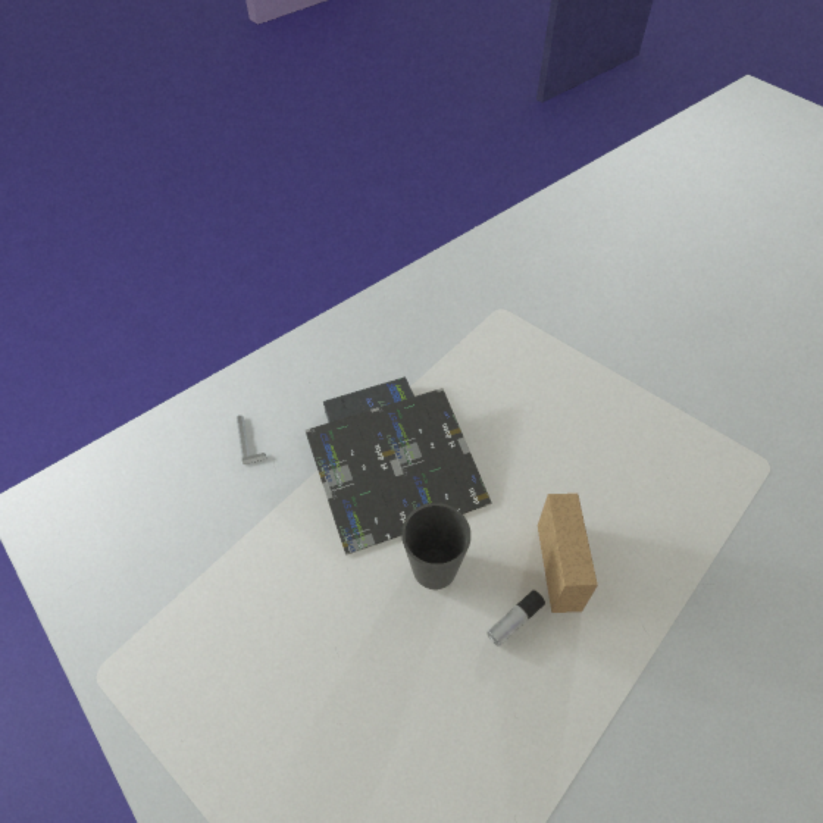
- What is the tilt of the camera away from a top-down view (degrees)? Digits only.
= 36
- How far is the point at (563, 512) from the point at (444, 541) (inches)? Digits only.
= 5.0
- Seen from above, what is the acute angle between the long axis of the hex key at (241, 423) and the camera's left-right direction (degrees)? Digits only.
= 74
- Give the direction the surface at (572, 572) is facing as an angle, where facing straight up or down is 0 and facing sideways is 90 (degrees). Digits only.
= 0
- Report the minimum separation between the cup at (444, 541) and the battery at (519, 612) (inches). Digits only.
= 2.4
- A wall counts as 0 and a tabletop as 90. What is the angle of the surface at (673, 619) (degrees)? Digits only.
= 87
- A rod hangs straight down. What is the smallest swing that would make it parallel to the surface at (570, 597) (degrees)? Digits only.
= 0
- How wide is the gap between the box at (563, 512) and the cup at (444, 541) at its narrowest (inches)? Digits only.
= 3.3
